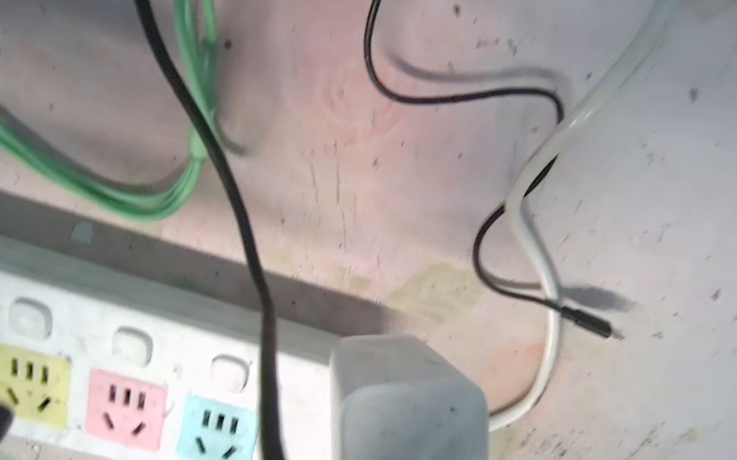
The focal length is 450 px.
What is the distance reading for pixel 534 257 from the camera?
205mm

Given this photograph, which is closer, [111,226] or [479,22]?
[479,22]

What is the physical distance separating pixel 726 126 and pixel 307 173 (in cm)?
18.6

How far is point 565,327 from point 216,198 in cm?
17.7

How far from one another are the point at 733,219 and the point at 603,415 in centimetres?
11.0

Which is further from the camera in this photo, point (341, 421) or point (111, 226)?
point (111, 226)

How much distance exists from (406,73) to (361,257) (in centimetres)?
7.8

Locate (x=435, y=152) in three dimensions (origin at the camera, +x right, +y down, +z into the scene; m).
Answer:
(0.031, -0.031, 0.203)

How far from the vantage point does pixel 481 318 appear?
21.6cm

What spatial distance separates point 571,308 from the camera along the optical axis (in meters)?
0.21

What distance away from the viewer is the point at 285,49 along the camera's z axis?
20.0cm

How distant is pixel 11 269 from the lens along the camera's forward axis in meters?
0.20

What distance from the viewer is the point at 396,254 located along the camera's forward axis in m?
0.21

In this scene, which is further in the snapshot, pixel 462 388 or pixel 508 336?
pixel 508 336

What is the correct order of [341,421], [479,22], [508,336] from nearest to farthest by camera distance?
[341,421]
[479,22]
[508,336]

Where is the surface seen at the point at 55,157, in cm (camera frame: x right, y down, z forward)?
(-13.7, -2.8, 21.7)

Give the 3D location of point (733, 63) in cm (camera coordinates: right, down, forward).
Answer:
(15.5, -6.6, 18.7)

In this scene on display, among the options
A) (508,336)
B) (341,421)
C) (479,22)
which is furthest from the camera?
(508,336)

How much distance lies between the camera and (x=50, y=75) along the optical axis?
210 millimetres

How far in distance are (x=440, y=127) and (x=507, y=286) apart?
0.08 metres

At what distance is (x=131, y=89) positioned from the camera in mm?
209

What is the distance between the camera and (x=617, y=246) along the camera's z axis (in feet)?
0.67

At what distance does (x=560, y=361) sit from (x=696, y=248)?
0.08 m
